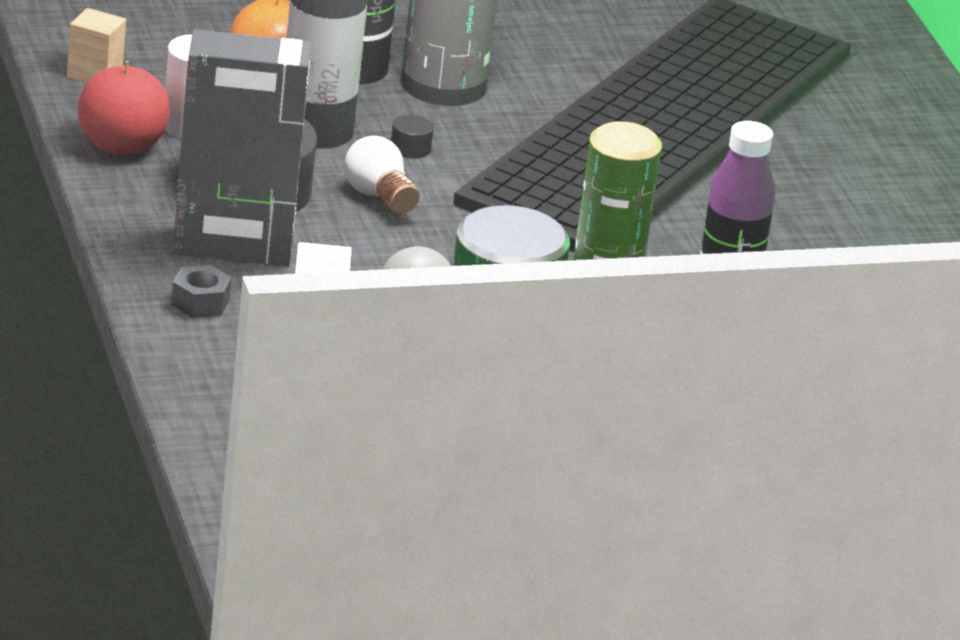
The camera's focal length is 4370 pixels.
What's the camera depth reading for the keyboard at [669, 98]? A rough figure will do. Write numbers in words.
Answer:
Three hundred fifty-two centimetres.
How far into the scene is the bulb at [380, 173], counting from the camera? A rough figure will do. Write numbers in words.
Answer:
Three hundred thirty-three centimetres.
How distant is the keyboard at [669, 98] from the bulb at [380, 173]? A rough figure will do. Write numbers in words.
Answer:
Thirty centimetres.
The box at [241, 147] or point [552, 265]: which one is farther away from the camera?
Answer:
The box at [241, 147].
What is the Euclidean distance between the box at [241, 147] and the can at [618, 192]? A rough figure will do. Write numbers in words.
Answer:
Twenty-eight centimetres.
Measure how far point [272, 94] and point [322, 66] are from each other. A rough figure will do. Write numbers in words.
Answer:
Twenty centimetres.
